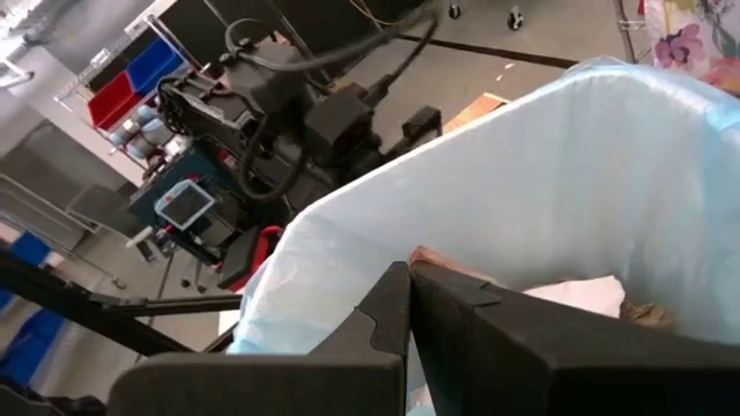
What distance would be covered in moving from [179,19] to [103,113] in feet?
4.19

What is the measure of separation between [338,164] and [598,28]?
99.87 inches

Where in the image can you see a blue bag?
[497, 198]

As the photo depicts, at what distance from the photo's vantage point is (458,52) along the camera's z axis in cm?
310.7

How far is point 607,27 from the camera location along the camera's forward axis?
2.14m

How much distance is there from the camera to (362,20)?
14.227 ft

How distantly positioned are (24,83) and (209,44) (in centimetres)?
211.8

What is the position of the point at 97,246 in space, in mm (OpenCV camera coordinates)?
(-3749, 491, 5084)

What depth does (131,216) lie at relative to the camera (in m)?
2.70

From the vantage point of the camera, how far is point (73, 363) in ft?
11.72

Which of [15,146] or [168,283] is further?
[15,146]

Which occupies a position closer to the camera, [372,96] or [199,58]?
[372,96]

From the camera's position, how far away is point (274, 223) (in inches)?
103.83

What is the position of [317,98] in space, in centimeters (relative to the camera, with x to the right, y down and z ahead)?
(-4.7, -9.9, 33.1)

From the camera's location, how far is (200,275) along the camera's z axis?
10.172 feet

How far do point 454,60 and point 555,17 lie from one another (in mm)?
770

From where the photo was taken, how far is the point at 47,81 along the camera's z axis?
4.13 m

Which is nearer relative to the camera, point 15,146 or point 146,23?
point 146,23
